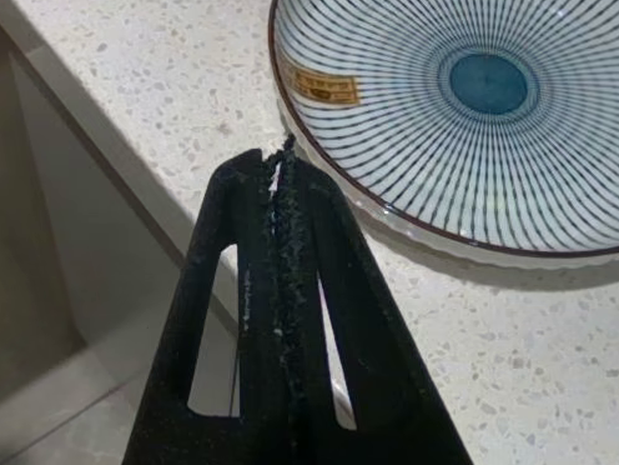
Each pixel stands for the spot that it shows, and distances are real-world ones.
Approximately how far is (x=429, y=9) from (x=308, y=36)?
58mm

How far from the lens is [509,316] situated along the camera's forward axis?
30.4 centimetres

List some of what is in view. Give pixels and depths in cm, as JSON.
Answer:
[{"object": "speckled counter", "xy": [588, 370], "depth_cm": 29.8}]

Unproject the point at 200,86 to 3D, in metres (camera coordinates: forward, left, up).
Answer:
(0.335, 0.046, 0.061)

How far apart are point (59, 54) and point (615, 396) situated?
253 mm

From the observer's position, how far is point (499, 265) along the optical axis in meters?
0.313

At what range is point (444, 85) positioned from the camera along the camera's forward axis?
338 mm

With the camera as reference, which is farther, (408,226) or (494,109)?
(494,109)

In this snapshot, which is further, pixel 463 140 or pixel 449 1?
pixel 449 1

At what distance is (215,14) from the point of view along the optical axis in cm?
35.6

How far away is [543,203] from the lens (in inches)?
12.51

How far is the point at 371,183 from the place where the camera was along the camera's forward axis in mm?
312

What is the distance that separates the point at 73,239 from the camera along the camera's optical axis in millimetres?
719

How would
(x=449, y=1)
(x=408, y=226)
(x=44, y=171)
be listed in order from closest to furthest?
(x=408, y=226) < (x=449, y=1) < (x=44, y=171)

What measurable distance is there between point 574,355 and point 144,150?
17.6 centimetres

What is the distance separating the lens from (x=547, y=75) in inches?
13.71

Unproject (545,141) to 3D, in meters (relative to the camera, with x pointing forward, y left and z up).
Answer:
(0.332, -0.091, 0.035)

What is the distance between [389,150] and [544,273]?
2.87 inches
